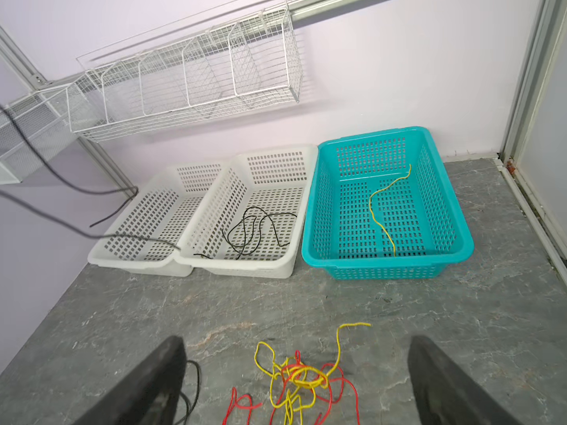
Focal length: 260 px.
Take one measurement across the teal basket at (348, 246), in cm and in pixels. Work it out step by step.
Actual span ≈ 26.1 cm
Edge pixels: (306, 215), (456, 198)
Apparent span = √((456 - 306)² + (215 - 198)²) = 151 px
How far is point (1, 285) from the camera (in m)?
0.644
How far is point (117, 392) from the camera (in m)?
0.070
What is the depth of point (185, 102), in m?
0.703
